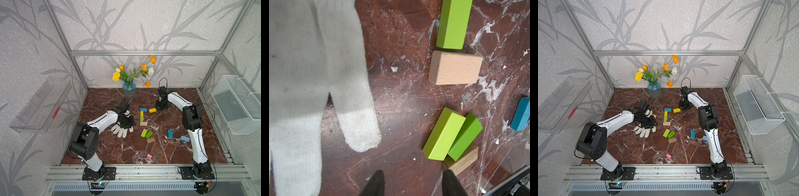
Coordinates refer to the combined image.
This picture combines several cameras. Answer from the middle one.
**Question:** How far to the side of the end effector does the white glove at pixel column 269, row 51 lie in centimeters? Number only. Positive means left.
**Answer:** 8

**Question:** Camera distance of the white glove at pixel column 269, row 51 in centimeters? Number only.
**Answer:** 8

